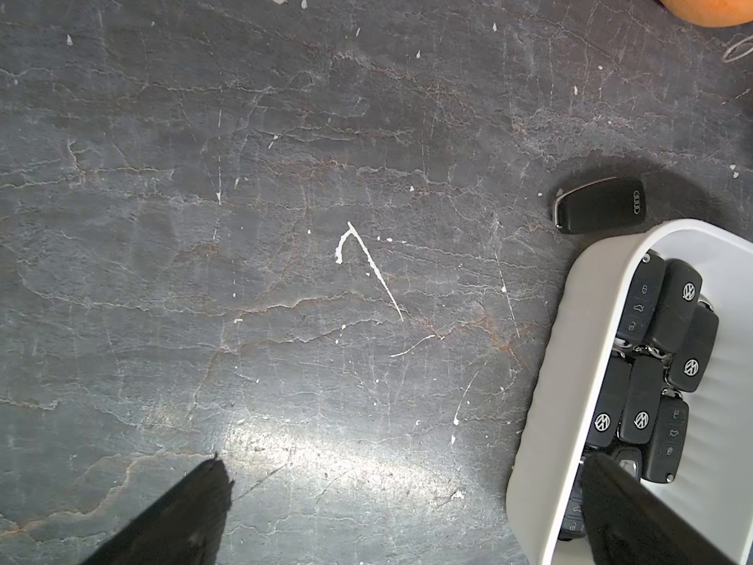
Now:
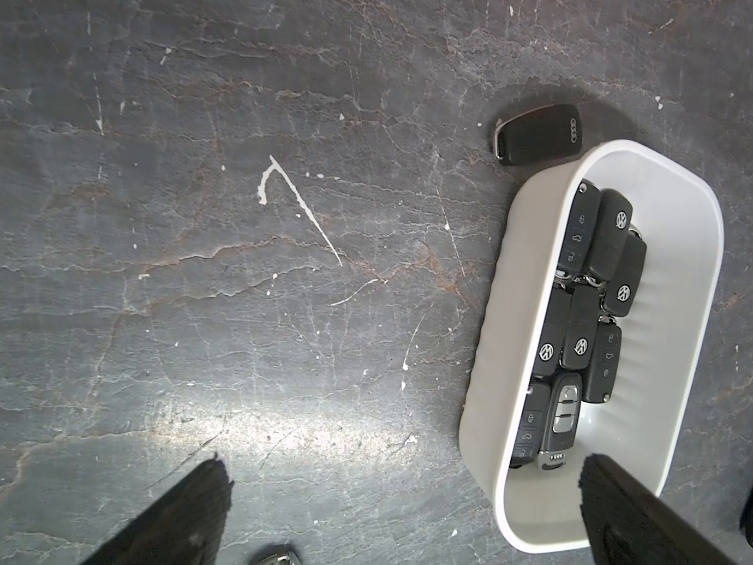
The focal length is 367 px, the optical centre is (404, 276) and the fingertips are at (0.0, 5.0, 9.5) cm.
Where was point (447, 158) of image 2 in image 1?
[507, 225]
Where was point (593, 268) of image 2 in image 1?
[656, 339]
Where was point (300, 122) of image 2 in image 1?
[375, 193]
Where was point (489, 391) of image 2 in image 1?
[539, 456]
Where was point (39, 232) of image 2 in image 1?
[166, 280]
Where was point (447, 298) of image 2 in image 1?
[501, 357]
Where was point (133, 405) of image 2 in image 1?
[218, 431]
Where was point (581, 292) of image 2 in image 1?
[643, 363]
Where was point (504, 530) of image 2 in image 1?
out of view
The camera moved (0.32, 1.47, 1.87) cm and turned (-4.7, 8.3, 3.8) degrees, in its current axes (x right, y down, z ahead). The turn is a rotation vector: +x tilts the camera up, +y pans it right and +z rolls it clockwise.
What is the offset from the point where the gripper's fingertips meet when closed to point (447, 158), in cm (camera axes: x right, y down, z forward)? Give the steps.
Same point in image 1: (507, 225)
Lens distortion: small, but non-square pixels can throw off triangulation
Depth ≈ 24.3 cm
Right of the camera ≈ 2.9 cm
Down from the camera ≈ -7.3 cm
Offset = (right, down, depth) - fingertips = (2.9, -7.3, 24.3) - (0.0, 5.0, 9.5) = (2.9, -12.3, 14.8) cm
Between the fingers? no
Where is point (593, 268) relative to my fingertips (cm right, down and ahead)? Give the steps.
Same point in image 1: (656, 339)
Lens distortion: small, but non-square pixels can throw off triangulation
Depth ≈ 28.1 cm
Right of the camera = (x - centre x) * depth / focal length = (593 - 404) * 28.1 / 367 = 14.5 cm
Down from the camera = (y - centre y) * depth / focal length = (268 - 276) * 28.1 / 367 = -0.6 cm
Offset = (right, down, depth) - fingertips = (14.5, -0.6, 28.1) - (0.0, 5.0, 9.5) = (14.5, -5.6, 18.6) cm
Between the fingers? no
